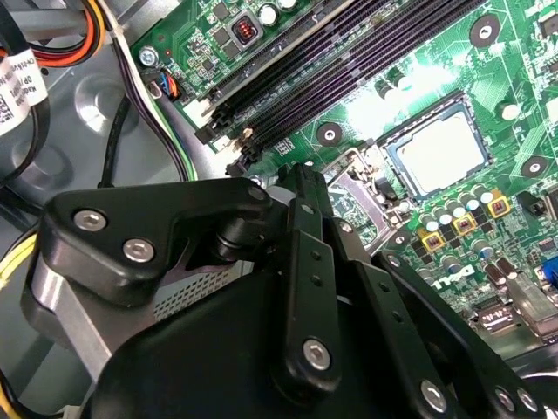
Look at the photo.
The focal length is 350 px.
> Estimate, in the real 3D scene, the distance from the cpu at pixel (438, 157) to the surface at (96, 311). I need it in inches. Answer in JSON.
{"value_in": 6.1}
> depth check: the surface at (47, 273) vs the cpu at pixel (438, 157), which is farther
Answer in JSON.
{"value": "cpu at pixel (438, 157)"}
> What's the camera depth reading for the surface at (238, 250)? I need it in inches. Answer in JSON.
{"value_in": 4.4}
> hey which is further back, the surface at (127, 154) or the surface at (327, 378)
Answer in JSON.
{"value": "surface at (127, 154)"}
> Compared with the surface at (96, 311), is the surface at (456, 192) closer to the camera? Answer in JSON.
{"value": false}
